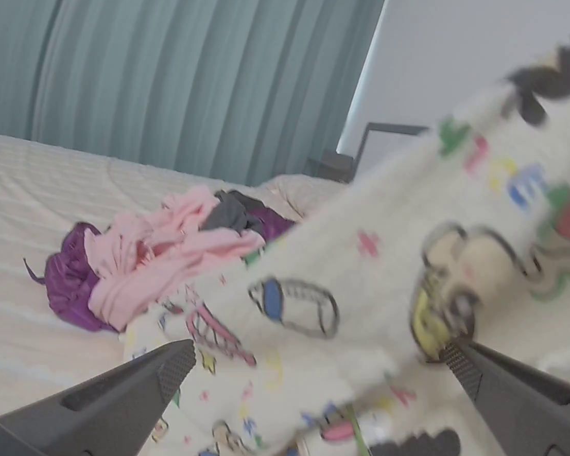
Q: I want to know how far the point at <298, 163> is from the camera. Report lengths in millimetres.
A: 1675 millimetres
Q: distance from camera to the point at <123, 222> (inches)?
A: 15.3 inches
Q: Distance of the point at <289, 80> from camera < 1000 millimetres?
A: Nope
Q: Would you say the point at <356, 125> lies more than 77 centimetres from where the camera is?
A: Yep
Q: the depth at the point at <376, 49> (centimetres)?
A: 133.6 centimetres
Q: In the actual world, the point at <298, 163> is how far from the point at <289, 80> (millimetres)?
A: 516 millimetres
